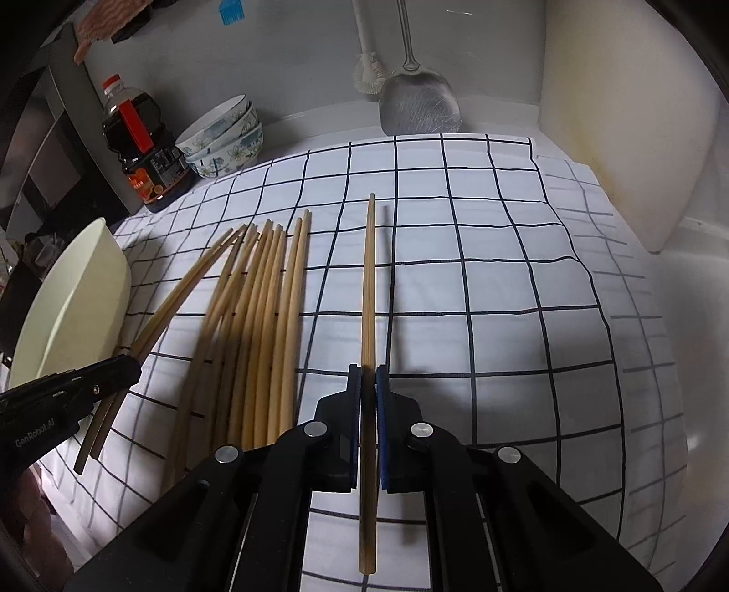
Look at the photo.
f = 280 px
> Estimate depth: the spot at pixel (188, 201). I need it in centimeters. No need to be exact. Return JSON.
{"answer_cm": 30}
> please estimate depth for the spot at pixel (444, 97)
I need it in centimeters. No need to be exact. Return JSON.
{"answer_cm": 24}
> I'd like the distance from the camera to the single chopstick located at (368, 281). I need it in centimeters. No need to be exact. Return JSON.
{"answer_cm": 16}
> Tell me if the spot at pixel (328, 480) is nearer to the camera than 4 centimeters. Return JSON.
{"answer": false}
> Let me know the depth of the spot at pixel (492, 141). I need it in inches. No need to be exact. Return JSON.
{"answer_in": 9}
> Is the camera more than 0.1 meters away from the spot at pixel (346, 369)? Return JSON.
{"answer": true}
